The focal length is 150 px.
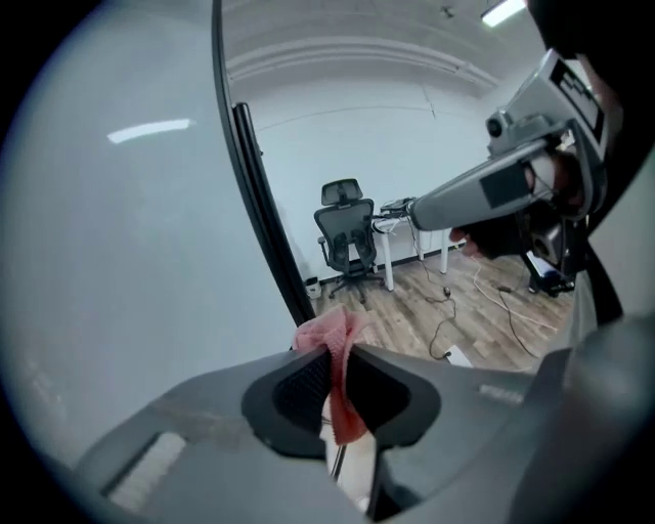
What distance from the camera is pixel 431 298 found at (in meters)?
1.520

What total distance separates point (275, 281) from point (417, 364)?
20.0 cm

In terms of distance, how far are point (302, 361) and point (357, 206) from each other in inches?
63.12

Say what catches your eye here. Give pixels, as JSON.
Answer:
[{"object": "cloth", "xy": [331, 335]}]

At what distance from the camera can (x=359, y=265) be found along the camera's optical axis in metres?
1.829

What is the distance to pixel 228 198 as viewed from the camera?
0.154 m

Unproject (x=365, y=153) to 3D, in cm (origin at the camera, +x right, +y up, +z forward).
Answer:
(38.7, 139.2, 164.4)

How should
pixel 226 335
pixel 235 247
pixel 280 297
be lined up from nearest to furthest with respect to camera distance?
1. pixel 226 335
2. pixel 235 247
3. pixel 280 297

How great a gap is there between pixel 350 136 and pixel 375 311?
80.97 inches

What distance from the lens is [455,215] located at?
0.078 m

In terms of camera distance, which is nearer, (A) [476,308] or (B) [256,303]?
(B) [256,303]

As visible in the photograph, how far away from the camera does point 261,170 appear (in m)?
0.185

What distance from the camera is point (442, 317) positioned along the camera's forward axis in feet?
4.073

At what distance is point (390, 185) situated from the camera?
1.840 m

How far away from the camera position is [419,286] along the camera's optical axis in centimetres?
176.8

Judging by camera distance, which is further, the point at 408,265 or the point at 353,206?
the point at 408,265

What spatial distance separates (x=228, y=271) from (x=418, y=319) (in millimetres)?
1555

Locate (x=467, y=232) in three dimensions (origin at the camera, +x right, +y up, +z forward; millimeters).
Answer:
(115, 28, 109)
